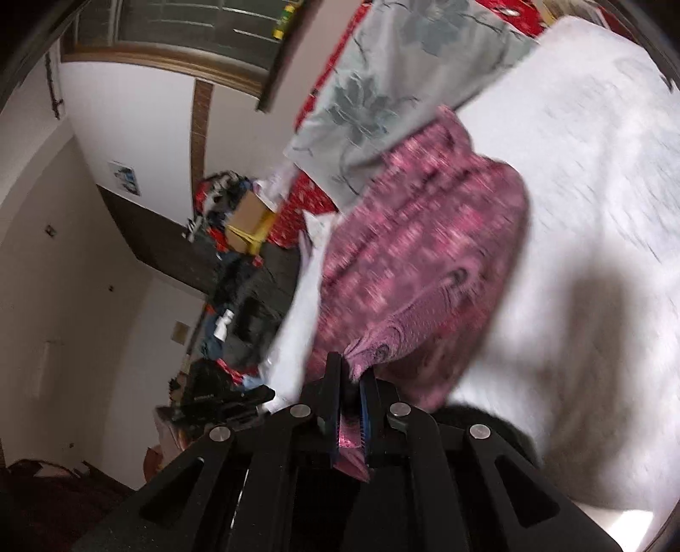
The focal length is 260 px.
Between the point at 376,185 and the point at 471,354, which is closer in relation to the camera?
the point at 471,354

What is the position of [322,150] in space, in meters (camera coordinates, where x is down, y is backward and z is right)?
(-0.350, -0.583, -0.056)

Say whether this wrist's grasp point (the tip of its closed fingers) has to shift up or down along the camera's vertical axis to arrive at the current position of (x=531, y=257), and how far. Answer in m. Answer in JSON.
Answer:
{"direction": "up", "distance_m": 0.064}

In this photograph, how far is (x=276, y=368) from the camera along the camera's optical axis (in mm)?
743

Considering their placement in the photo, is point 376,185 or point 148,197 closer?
point 376,185

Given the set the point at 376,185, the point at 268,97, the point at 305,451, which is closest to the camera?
the point at 305,451

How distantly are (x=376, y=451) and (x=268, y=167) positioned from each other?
1.358m

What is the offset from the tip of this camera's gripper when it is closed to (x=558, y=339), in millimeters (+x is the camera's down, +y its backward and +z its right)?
(-2, -7, 148)

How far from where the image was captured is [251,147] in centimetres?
107.3

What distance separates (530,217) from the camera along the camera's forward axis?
7.28 inches

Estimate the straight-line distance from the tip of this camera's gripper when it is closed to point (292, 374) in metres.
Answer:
0.538

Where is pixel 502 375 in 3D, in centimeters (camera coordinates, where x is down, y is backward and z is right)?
(6.5, -16.6, 12.1)

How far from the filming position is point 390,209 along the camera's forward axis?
1.352ft

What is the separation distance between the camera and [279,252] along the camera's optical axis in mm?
994

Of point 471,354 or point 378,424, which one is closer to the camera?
point 378,424

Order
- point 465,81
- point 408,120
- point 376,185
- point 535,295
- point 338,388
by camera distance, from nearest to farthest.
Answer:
point 338,388 < point 535,295 < point 465,81 < point 408,120 < point 376,185

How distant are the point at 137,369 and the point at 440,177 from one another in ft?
15.899

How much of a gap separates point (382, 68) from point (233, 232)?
1.068m

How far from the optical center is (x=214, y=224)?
1201 millimetres

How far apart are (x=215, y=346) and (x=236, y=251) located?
51.5cm

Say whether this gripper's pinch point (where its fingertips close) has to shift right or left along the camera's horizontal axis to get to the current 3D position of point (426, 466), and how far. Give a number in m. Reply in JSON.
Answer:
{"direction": "right", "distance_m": 0.020}

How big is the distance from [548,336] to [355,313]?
11.71 inches

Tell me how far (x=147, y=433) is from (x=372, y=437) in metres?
5.128

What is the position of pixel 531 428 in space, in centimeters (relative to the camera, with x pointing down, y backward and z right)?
(9.4, -12.6, 12.8)

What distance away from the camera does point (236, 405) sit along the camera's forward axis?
35.1 cm

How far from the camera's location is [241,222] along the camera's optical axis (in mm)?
1215

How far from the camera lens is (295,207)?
3.324 feet
